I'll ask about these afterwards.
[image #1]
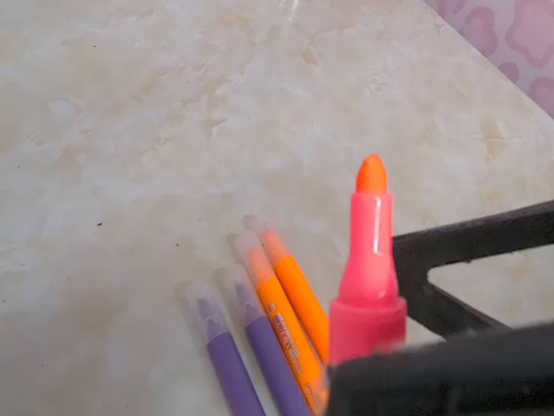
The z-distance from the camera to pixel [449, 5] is 644 mm.
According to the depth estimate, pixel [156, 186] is 348 mm from the camera.
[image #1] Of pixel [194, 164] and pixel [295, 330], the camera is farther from pixel [194, 164].
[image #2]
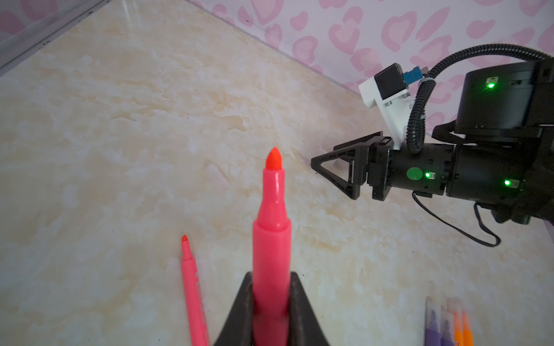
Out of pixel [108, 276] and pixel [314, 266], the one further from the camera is pixel [314, 266].
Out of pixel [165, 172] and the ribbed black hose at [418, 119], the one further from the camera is pixel [165, 172].
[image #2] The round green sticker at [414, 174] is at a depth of 224 mm.
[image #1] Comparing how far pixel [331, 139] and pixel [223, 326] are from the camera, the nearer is pixel [223, 326].
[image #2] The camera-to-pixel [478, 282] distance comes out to 353 mm.
